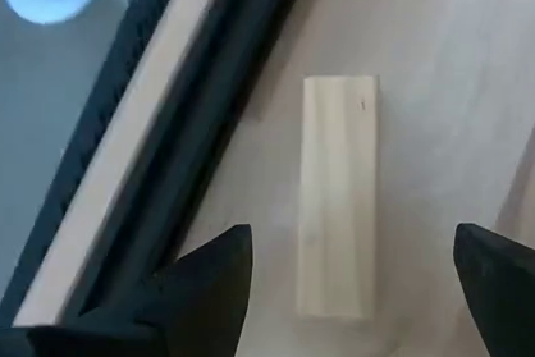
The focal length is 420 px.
width across the pale tan wooden block at (338, 166) - 2 centimeters
length (the pale tan wooden block at (338, 166)) - 7 centimeters
depth of the pale tan wooden block at (338, 166) - 12 centimeters
